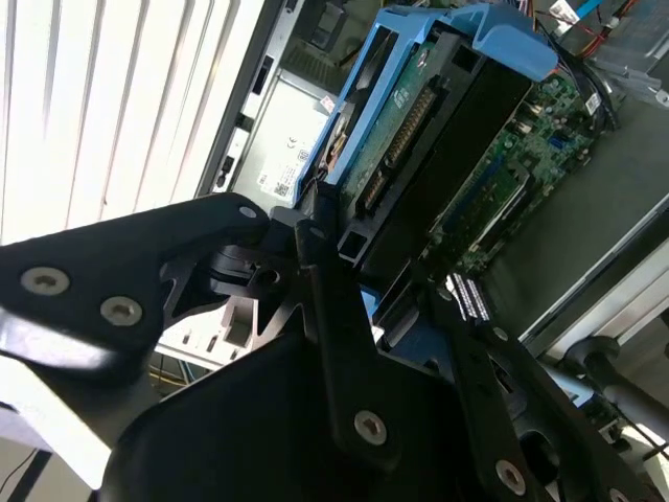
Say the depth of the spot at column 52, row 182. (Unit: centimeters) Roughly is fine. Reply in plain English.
From where the picture was taken, the spot at column 52, row 182 is about 51 cm away.

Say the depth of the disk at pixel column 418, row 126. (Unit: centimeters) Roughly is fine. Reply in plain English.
From where the picture was taken, the disk at pixel column 418, row 126 is about 11 cm away.

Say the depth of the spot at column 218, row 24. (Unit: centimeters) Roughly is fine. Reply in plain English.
From where the picture was taken, the spot at column 218, row 24 is about 42 cm away.

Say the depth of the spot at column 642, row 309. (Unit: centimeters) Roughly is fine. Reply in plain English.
From where the picture was taken, the spot at column 642, row 309 is about 60 cm away.

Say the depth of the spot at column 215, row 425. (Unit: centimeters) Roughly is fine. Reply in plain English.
From where the picture was taken, the spot at column 215, row 425 is about 6 cm away.

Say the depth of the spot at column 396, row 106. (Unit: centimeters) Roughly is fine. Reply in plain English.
From where the picture was taken, the spot at column 396, row 106 is about 13 cm away.

